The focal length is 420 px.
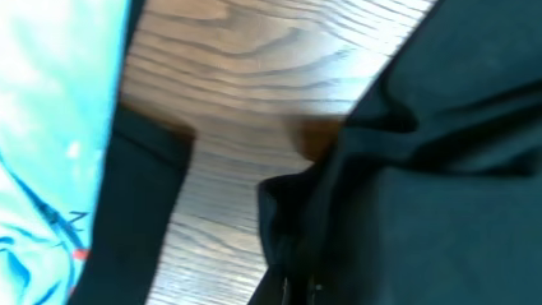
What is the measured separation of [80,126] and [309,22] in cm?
13.4

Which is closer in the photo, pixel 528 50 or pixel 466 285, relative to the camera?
pixel 528 50

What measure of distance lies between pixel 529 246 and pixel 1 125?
31.1 centimetres

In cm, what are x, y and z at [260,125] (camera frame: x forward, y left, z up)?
(23.6, 0.5, 1.5)

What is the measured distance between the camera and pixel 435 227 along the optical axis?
248 mm

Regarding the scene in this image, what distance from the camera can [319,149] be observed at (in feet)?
0.782

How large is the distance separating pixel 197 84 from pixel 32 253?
13.1cm

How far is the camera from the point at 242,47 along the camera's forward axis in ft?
0.739

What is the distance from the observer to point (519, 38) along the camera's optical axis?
219 millimetres

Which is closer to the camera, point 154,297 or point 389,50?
point 389,50

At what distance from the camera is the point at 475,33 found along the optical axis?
21.9 cm

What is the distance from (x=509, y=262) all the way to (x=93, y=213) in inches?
9.98

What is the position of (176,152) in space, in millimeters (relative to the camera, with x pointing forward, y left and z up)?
(239, 53, 0)

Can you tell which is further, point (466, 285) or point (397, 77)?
point (466, 285)

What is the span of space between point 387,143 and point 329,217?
5.5 centimetres

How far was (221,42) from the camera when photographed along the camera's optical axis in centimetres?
22.5

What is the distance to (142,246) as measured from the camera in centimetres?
25.3

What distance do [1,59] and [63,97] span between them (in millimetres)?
34

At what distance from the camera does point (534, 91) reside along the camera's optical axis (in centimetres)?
22.6

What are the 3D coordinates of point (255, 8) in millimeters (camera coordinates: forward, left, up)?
(220, 8, 77)

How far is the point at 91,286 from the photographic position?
0.845 feet
